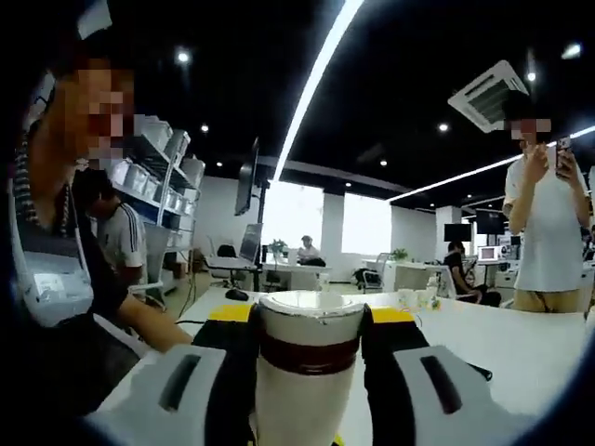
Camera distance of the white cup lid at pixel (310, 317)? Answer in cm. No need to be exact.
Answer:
Looks like 8 cm.
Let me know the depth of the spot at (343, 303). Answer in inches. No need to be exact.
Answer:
Approximately 4 in.
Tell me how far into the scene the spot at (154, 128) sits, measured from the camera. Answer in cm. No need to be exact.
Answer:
It's 140 cm away.
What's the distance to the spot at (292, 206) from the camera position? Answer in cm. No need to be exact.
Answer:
That's 478 cm.
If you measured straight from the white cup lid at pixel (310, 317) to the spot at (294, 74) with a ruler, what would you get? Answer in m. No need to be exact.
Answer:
The distance is about 2.58 m.
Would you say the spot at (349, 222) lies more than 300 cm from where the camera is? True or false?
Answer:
True.
